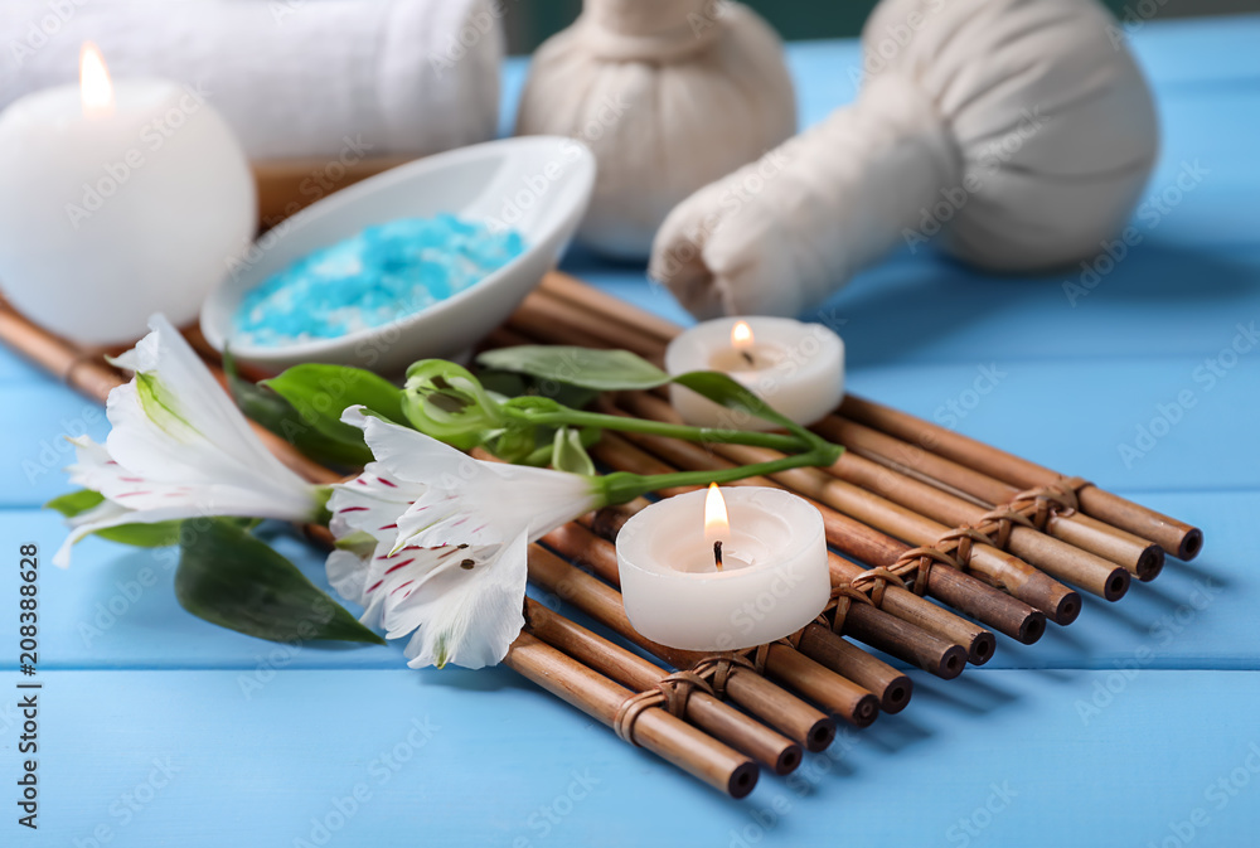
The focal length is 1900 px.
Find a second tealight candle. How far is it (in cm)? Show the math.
Location: (760, 368)
Edge pixels: (665, 368), (843, 369)
Apparent size = √((843 - 665)² + (369 - 368)²) = 178 px
Physical size ≈ 4.0 cm
Distance = focal length · physical size / apparent size = 1900 · 4.0 / 178 = 42.7 cm
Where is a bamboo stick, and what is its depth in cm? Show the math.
Location: (924, 534)
Edge pixels: (534, 330), (1079, 614)
Apparent size = √((1079 - 534)² + (614 - 330)²) = 615 px
Physical size ≈ 11.6 cm
Distance = focal length · physical size / apparent size = 1900 · 11.6 / 615 = 35.8 cm
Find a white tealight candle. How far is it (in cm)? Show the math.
Location: (733, 587)
Edge pixels: (623, 580), (824, 557)
Apparent size = √((824 - 623)² + (580 - 557)²) = 202 px
Physical size ≈ 3.6 cm
Distance = focal length · physical size / apparent size = 1900 · 3.6 / 202 = 33.9 cm
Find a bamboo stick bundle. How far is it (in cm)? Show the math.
Location: (916, 430)
Edge pixels: (543, 289), (1198, 546)
Apparent size = √((1198 - 543)² + (546 - 289)²) = 704 px
Physical size ≈ 15.1 cm
Distance = focal length · physical size / apparent size = 1900 · 15.1 / 704 = 40.8 cm
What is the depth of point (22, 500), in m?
0.427
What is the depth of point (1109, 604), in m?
0.359
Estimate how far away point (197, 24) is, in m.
0.540
